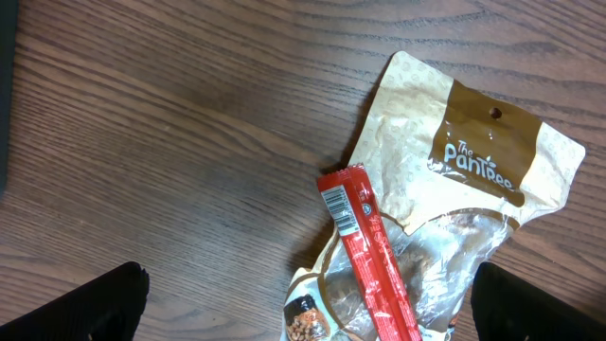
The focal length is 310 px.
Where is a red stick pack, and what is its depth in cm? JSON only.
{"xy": [346, 189], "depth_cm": 20.2}
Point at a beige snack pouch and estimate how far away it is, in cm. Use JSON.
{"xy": [472, 166], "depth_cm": 19.2}
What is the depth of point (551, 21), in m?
0.190
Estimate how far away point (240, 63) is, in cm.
19.7
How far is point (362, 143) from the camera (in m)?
0.202
